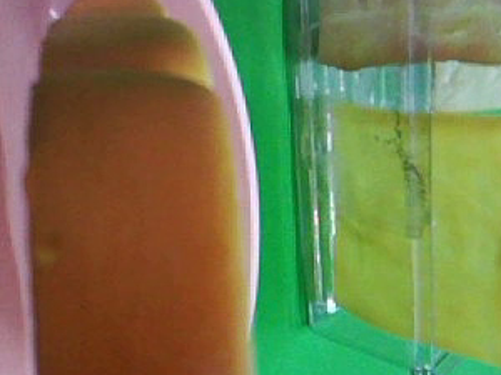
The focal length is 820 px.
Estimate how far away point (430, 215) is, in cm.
26.0
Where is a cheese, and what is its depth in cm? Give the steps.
Position in the image: (435, 252)
Edge pixels: (431, 341), (433, 115)
Size in pixels = √((433 - 431)² + (341 - 115)²) = 226 px
Real size ≈ 7.6 cm
Distance from the camera = focal length × real size / size in pixels = 820 × 7.6 / 226 = 27.6 cm
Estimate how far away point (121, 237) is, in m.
0.066
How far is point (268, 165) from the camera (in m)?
0.281
